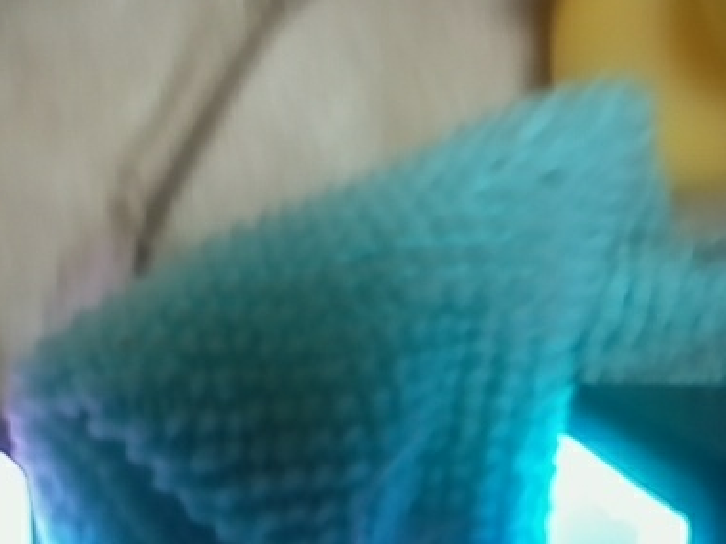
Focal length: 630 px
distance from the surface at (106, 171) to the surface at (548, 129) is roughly 46 mm
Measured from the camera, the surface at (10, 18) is 62 mm away.
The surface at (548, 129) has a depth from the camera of 68 mm.
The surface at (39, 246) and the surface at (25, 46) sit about 22 mm from each other.
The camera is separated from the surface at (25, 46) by 62 mm.
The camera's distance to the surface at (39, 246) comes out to 62 mm.
